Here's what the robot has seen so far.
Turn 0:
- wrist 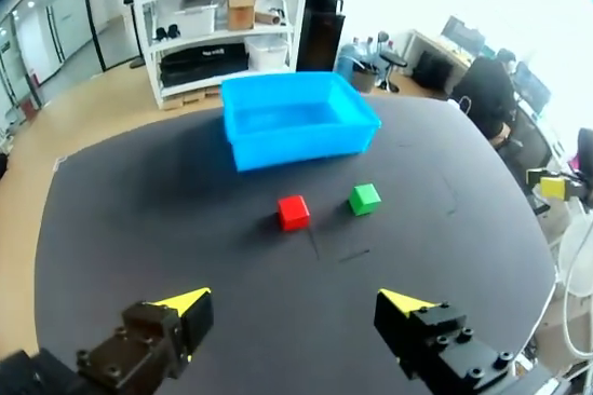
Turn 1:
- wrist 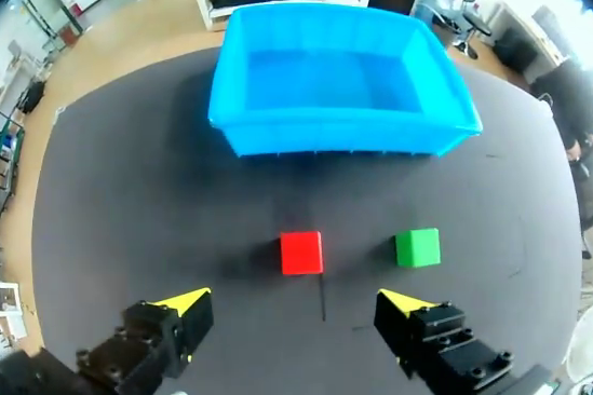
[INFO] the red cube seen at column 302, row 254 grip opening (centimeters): 3.1
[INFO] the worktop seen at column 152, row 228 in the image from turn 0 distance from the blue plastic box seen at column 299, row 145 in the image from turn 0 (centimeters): 23.5
